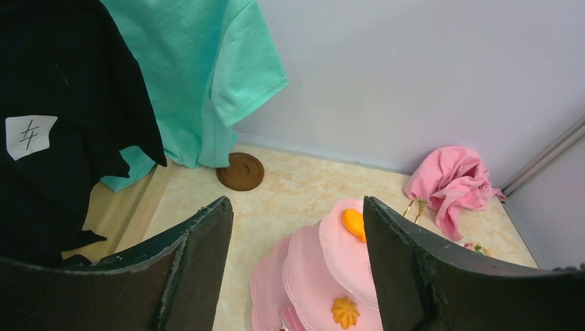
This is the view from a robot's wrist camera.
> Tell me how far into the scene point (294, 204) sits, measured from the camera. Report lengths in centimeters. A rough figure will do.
67 centimeters
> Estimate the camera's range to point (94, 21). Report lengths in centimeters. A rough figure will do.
33 centimeters
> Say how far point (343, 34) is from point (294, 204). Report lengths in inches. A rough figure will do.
15 inches
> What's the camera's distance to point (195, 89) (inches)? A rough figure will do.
21 inches
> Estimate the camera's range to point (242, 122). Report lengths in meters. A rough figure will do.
0.76 meters
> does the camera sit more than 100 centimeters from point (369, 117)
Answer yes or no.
No
